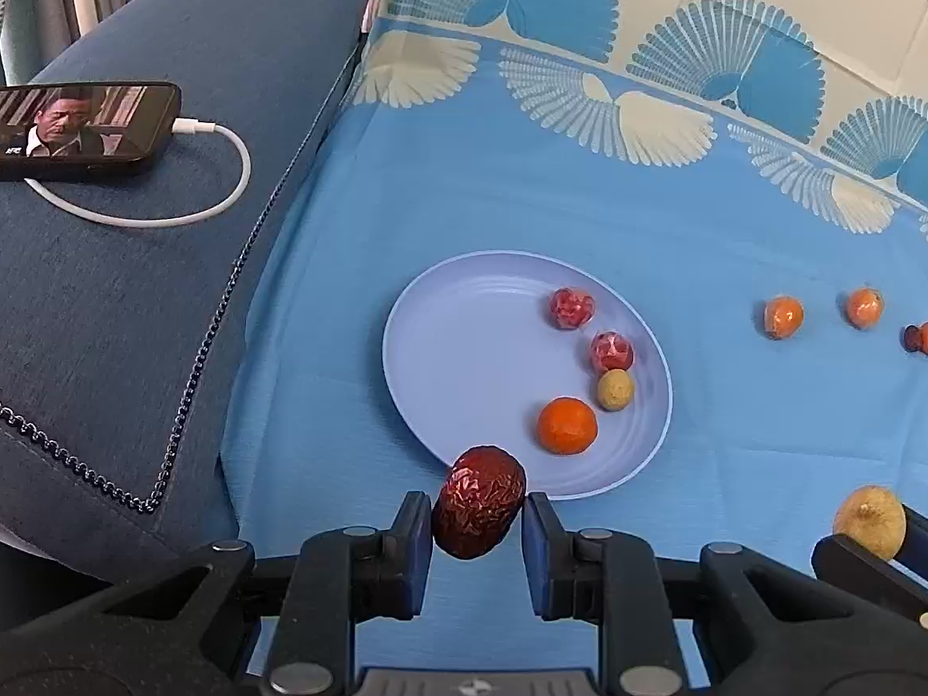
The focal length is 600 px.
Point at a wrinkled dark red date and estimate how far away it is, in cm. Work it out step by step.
Location: (485, 486)
Edge pixels: (451, 555), (503, 451)
Size in the image = √((503 - 451)² + (555 - 451)²) = 116 px
Physical size ≈ 3.0 cm
Distance from the camera = focal length × physical size / size in the image = 600 × 3.0 / 116 = 15.5 cm
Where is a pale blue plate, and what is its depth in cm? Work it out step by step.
Location: (477, 356)
Edge pixels: (386, 325), (670, 416)
Size in the image = √((670 - 386)² + (416 - 325)²) = 298 px
Physical size ≈ 20.0 cm
Distance from the camera = focal length × physical size / size in the image = 600 × 20.0 / 298 = 40.3 cm
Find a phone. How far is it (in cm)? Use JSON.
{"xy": [64, 133], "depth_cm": 23.2}
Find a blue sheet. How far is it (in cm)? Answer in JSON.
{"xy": [720, 226], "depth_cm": 56.4}
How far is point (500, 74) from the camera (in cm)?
63.5
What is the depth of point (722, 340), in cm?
47.4
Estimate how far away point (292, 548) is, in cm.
30.5
